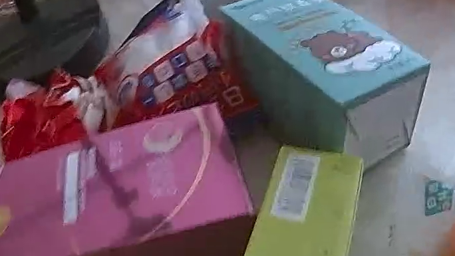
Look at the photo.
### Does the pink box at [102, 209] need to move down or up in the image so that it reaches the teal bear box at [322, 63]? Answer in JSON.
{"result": "up"}

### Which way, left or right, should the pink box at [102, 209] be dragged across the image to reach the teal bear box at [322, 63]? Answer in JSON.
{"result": "right"}

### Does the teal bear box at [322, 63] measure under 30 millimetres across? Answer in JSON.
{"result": false}

